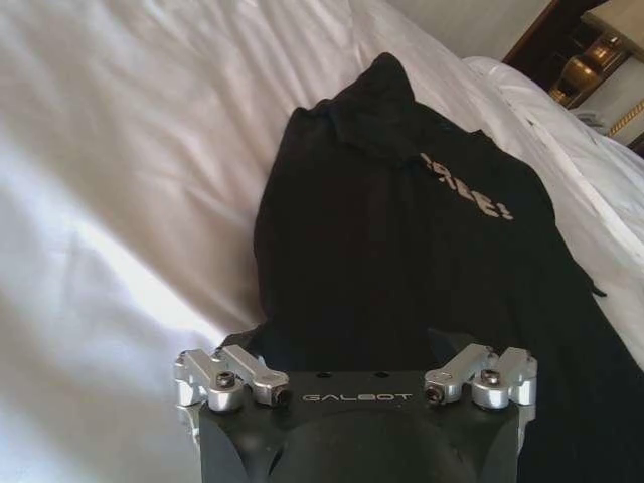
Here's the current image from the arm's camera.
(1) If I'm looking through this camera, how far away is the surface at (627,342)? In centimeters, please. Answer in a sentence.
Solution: Relative to the camera, the surface at (627,342) sits at a depth of 49 cm.
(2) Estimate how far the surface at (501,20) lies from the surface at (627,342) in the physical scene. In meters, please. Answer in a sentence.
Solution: distance from the surface at (627,342) to the surface at (501,20) is roughly 3.58 m
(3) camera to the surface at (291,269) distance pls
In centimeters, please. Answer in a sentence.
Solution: Relative to the camera, the surface at (291,269) sits at a depth of 26 cm.
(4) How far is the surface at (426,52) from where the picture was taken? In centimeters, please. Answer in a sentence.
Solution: Relative to the camera, the surface at (426,52) sits at a depth of 108 cm.
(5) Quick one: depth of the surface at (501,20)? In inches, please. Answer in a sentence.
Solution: The surface at (501,20) has a depth from the camera of 128 in.
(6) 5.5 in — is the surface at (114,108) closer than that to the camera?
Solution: No.
